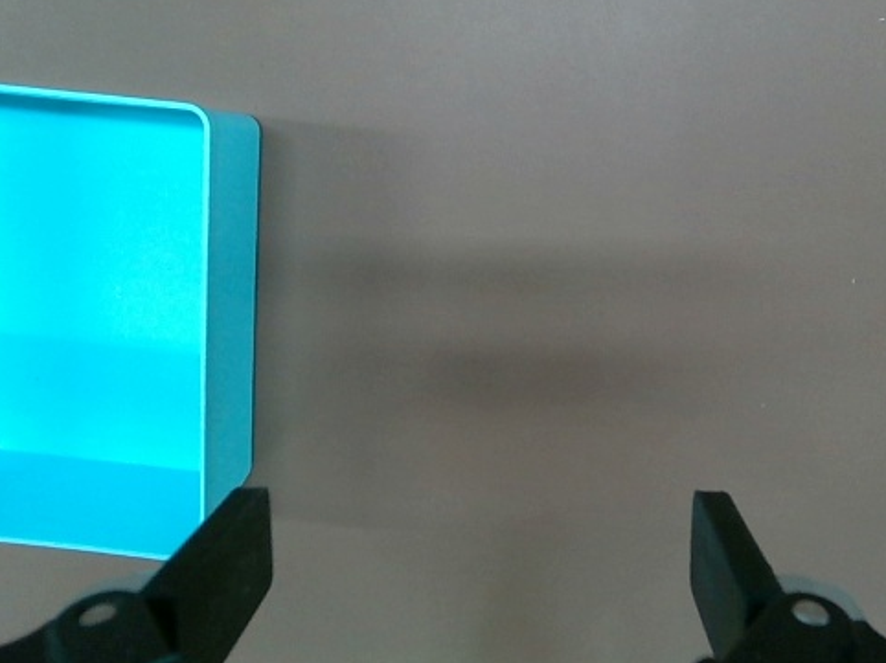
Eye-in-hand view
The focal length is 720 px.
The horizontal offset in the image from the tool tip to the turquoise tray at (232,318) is 21 cm to the left.
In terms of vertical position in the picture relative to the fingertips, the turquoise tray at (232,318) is further up.
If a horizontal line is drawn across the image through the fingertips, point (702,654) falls below it.
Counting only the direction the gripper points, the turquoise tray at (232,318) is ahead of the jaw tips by 35 cm.
